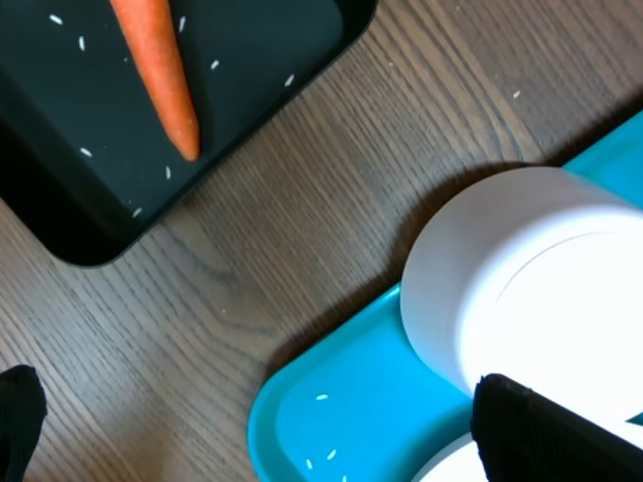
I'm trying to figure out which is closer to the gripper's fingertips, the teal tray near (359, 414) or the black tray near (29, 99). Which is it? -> The teal tray
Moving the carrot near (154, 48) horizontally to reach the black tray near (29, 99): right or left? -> Left
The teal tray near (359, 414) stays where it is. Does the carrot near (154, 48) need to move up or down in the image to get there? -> Down
